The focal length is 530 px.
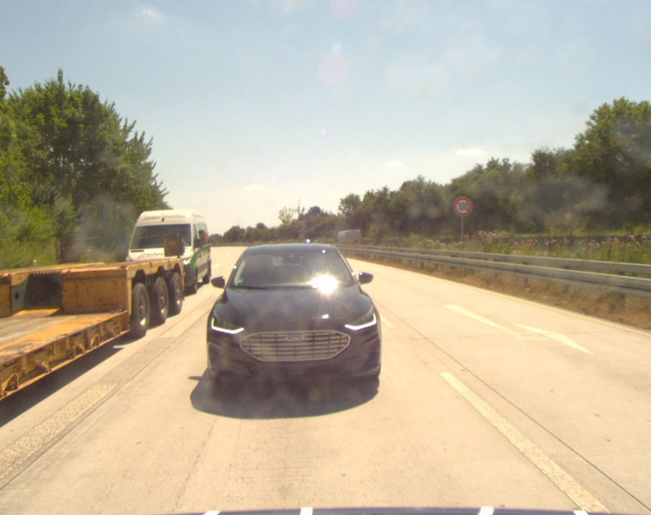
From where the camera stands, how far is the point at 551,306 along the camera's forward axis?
1143 centimetres

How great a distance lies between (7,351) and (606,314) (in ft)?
30.6

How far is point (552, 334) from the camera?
8.58 meters

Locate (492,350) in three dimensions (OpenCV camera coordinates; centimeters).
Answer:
(234, 129, 767)

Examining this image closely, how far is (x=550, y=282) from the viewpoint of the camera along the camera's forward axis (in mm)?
12229

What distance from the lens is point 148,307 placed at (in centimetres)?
944

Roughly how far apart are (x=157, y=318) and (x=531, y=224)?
1619 inches

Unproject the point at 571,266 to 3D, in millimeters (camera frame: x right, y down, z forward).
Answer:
(5298, 194, 11762)

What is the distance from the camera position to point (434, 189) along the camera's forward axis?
222ft

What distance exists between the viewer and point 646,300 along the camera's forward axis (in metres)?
8.89

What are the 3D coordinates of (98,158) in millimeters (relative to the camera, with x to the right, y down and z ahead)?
(-15119, -6550, 34521)

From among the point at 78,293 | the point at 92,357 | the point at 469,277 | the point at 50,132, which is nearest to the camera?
the point at 92,357

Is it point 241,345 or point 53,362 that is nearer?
point 241,345

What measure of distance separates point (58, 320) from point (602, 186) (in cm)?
4233

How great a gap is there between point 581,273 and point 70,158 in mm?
36612

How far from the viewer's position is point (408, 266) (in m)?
25.0

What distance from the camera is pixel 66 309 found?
7754 mm

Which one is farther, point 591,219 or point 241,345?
point 591,219

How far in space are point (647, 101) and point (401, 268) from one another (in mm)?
25541

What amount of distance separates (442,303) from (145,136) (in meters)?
36.7

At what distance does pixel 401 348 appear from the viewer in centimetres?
788

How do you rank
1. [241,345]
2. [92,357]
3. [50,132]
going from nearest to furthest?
[241,345] < [92,357] < [50,132]

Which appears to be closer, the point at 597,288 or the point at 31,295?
the point at 31,295
